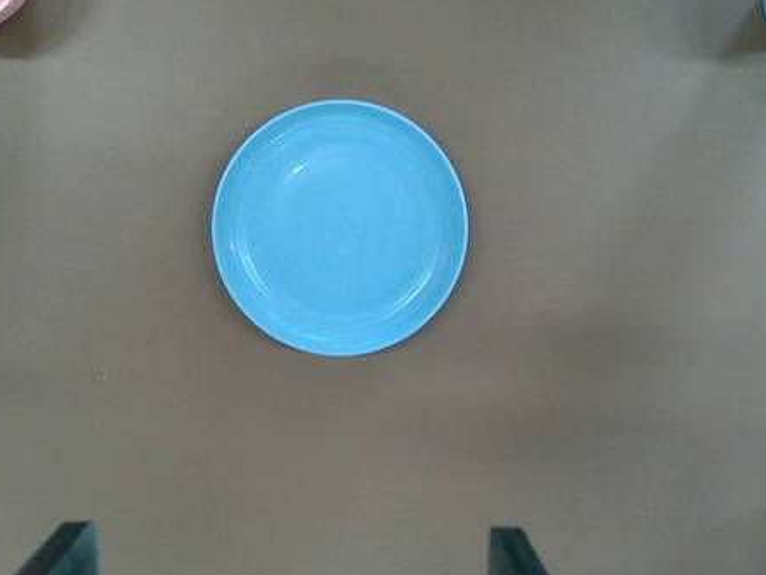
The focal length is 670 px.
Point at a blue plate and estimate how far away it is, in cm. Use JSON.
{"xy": [341, 221], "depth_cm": 53.4}
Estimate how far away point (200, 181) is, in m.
0.535
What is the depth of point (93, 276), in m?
0.550
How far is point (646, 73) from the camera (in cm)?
51.6
